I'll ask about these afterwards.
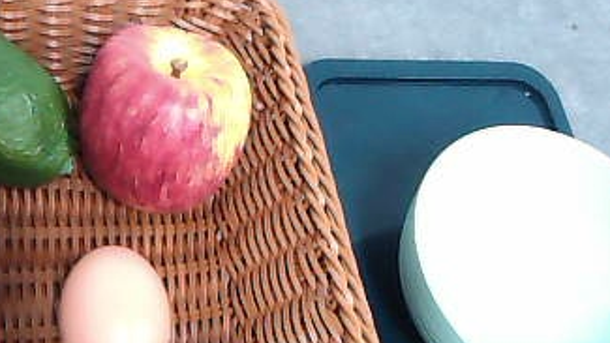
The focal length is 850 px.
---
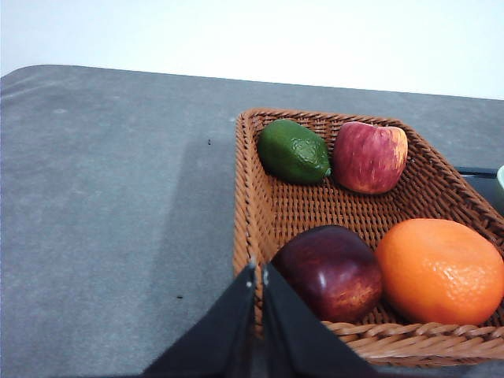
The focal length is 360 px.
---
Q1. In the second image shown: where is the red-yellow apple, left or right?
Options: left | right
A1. right

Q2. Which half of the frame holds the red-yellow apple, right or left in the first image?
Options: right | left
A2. left

